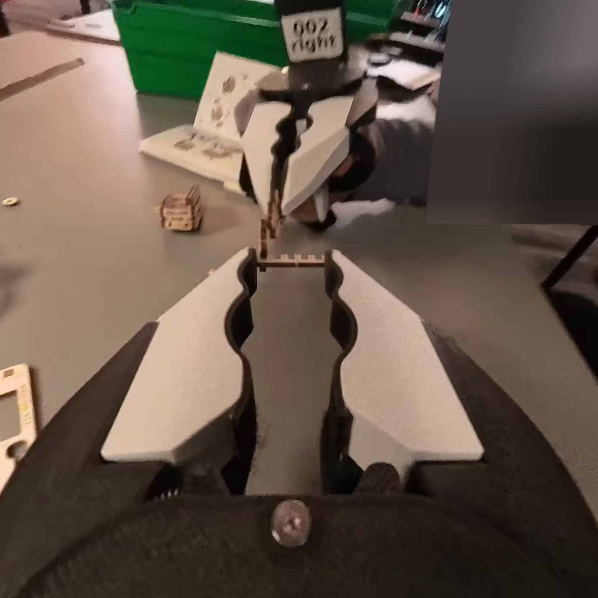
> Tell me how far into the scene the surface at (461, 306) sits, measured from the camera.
The estimated depth of the surface at (461, 306) from the camera is 0.258 meters.
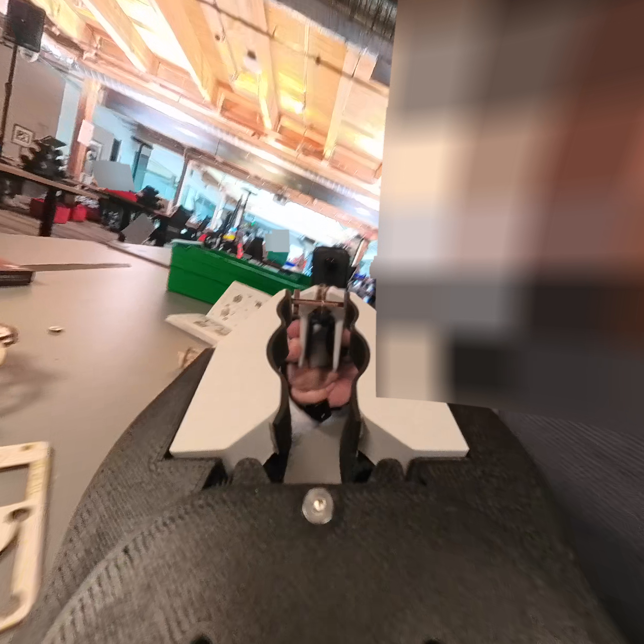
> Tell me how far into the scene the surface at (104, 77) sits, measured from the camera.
The estimated depth of the surface at (104, 77) from the camera is 4.853 meters.
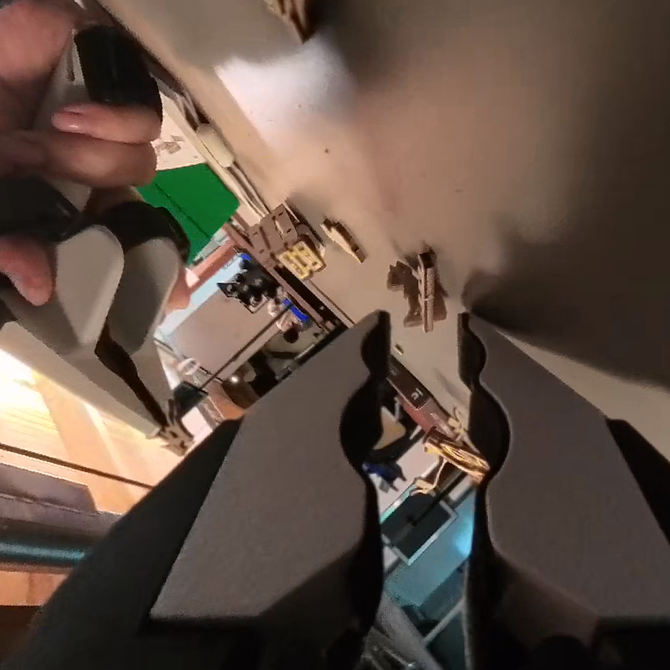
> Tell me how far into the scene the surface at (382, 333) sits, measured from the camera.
The estimated depth of the surface at (382, 333) from the camera is 0.125 meters.
